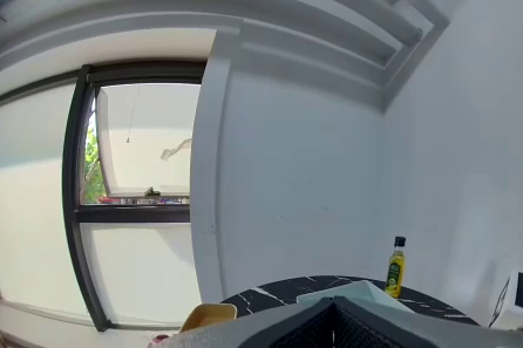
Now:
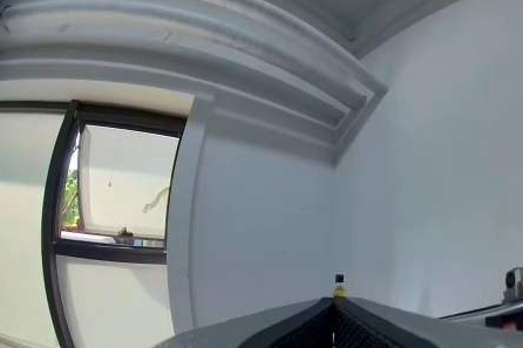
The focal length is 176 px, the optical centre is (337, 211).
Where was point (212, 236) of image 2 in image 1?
[242, 188]
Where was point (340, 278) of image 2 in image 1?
[401, 241]
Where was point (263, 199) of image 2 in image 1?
[301, 145]
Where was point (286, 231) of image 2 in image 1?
[328, 184]
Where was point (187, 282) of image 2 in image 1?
[214, 242]
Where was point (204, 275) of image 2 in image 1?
[234, 233]
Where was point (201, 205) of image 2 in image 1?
[228, 152]
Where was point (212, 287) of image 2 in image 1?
[243, 246]
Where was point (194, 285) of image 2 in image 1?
[222, 244]
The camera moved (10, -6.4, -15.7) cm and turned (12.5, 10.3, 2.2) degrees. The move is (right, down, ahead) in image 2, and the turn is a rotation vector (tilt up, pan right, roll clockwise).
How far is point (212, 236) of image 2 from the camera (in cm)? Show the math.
In image 1: (242, 188)
Lens distortion: too large to triangulate
Depth by eye ≈ 82.2 cm
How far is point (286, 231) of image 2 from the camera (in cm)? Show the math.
In image 1: (328, 184)
Lens distortion: small
With the camera's turn undone = (328, 184) rotated by (-12.5, -10.3, -2.2) degrees = (295, 224)
Parallax in x = 295 - 286 = 9 px, too small to triangulate
Depth by eye ≈ 109.6 cm
